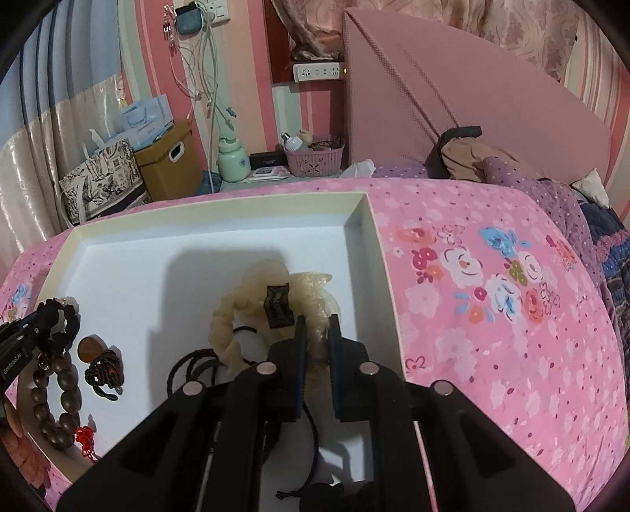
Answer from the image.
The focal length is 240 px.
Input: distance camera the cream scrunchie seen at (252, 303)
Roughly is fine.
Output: 5 inches
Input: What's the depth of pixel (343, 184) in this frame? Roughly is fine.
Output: 9 inches
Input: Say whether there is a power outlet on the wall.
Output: Yes, there is a power outlet on the wall.
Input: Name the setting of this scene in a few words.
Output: A bedroom, on a bed
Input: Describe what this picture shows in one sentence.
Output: A black gripper reaches over a white box holding a cream scrunchie, a beaded bracelet and dark cords, with a bed's pink floral cover around it and striped wallpaper behind.
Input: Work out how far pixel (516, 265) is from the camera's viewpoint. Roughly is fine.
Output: 6 inches
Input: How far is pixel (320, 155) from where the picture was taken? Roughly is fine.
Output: 29 inches
